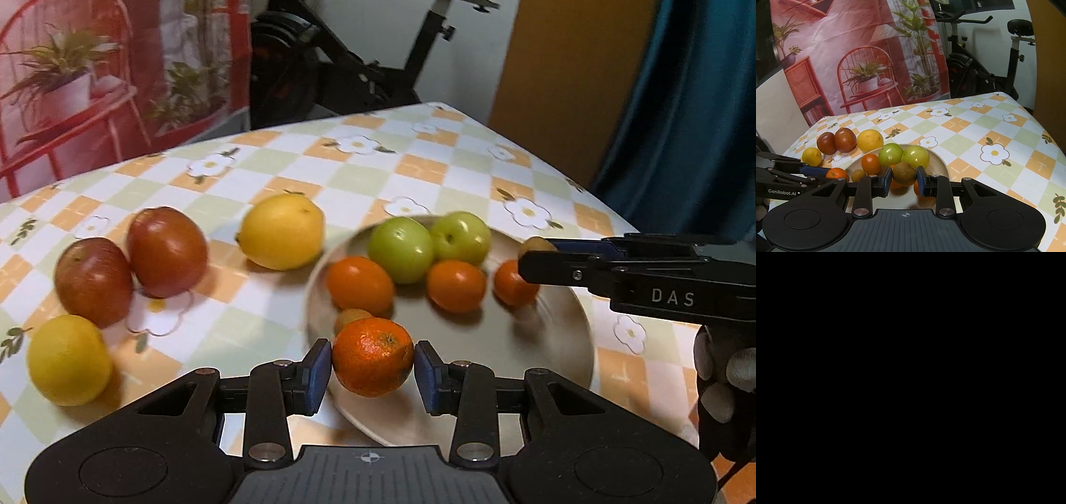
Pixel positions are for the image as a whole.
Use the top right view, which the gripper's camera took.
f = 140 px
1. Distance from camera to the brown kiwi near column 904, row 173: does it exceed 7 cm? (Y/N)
Y.
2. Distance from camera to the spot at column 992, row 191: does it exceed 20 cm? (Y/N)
N.
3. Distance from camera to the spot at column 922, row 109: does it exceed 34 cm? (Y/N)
Y.
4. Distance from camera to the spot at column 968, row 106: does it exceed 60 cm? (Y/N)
N.
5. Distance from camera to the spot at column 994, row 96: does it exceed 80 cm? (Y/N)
N.
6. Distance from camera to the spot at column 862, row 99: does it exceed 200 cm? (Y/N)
N.
